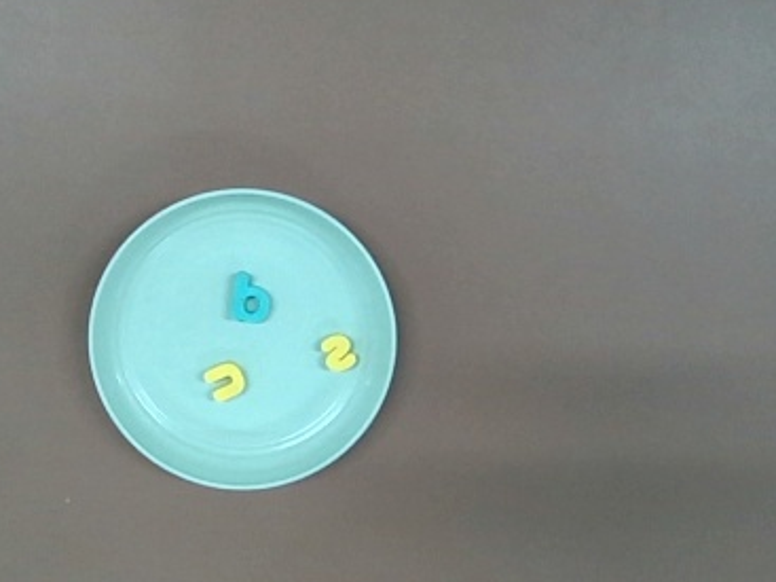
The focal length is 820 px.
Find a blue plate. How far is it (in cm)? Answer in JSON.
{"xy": [235, 278], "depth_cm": 54.0}
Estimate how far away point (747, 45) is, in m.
0.519
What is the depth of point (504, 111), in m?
0.527
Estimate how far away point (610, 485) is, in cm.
57.3
